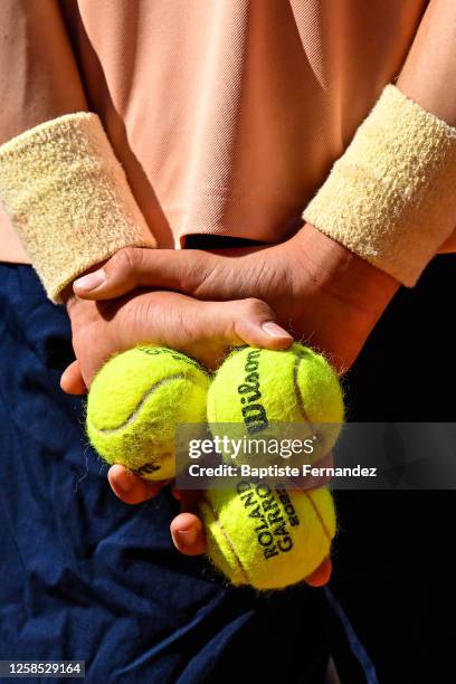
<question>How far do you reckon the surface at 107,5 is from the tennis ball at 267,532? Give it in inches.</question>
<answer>I get 11.1 in.</answer>
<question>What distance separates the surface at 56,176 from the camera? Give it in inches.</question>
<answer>Approximately 20.6 in.</answer>
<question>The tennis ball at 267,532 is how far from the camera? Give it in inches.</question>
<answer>About 19.9 in from the camera.</answer>
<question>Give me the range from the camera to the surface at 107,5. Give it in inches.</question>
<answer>20.3 in from the camera.</answer>
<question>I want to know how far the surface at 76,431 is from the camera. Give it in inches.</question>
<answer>Estimated at 23.6 in.</answer>
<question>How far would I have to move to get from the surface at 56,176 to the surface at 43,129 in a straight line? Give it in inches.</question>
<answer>Best guess: 1.0 in.</answer>
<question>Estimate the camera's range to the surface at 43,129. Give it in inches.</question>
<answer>20.5 in or so.</answer>
